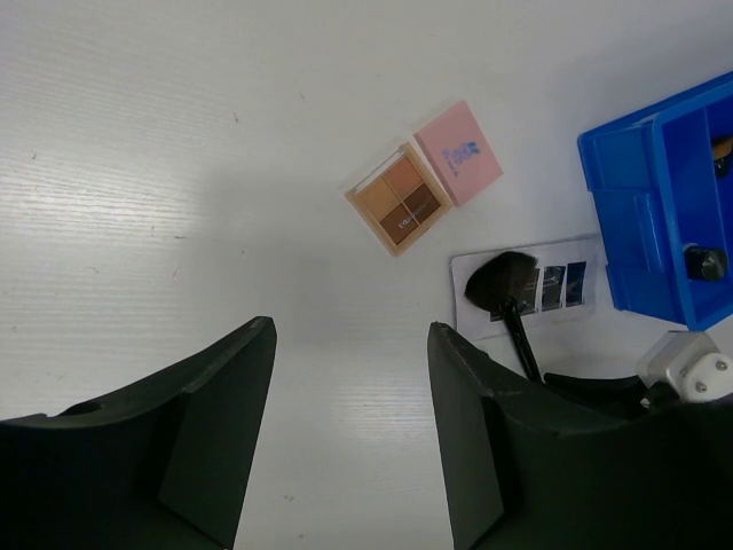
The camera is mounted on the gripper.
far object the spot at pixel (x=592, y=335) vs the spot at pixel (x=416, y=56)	spot at pixel (x=592, y=335)
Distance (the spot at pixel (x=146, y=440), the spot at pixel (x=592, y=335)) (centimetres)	48.4
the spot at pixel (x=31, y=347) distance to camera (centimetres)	30.5
